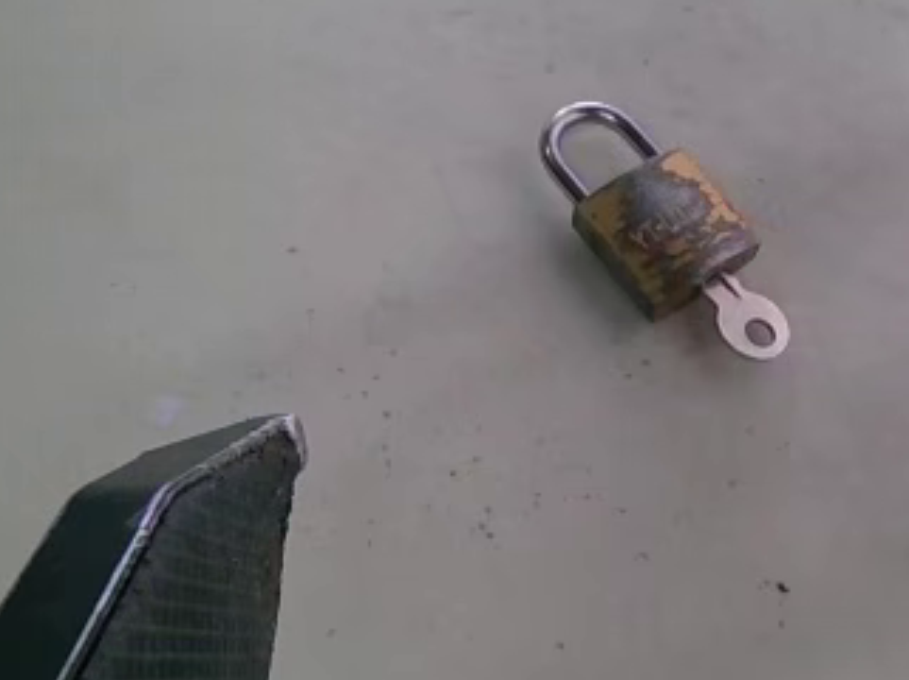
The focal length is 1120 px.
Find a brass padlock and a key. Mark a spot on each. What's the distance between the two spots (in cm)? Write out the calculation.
Brass padlock: at (658, 228), depth: about 18.4 cm
Key: at (746, 315), depth: about 18.6 cm
Gap in the image plane: about 2.1 cm
Depth gap = 18.6 - 18.4 = 0.2 cm
Distance = sqrt(gap in the image plane^2 + depth gap^2) = sqrt(2.1^2 + 0.2^2) = 2.1 cm
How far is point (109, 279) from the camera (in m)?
0.180
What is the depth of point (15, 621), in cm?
6.4
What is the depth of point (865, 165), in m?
0.204
